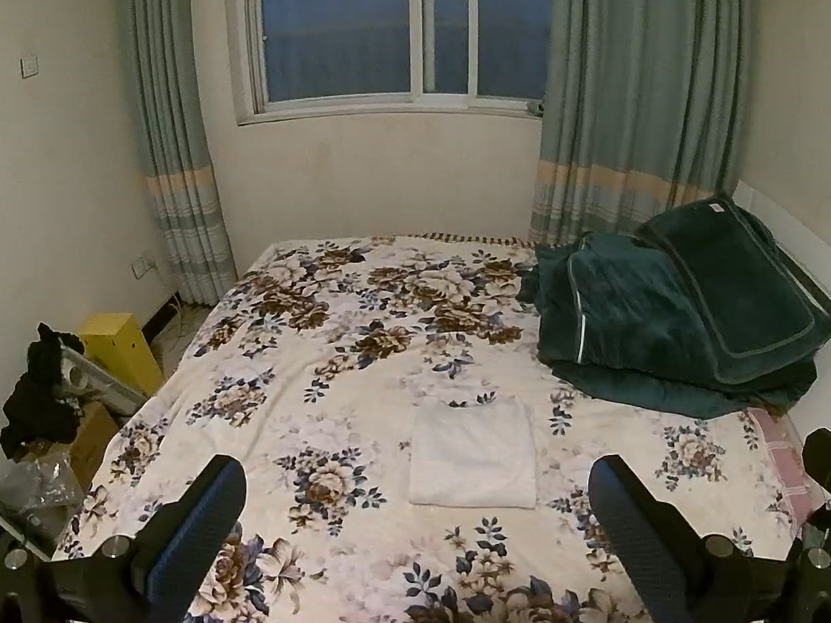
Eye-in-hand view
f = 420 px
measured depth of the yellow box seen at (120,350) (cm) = 147.4
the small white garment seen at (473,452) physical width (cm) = 26.9
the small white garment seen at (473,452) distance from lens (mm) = 858
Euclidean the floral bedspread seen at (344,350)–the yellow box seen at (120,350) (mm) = 1144
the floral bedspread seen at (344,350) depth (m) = 1.172
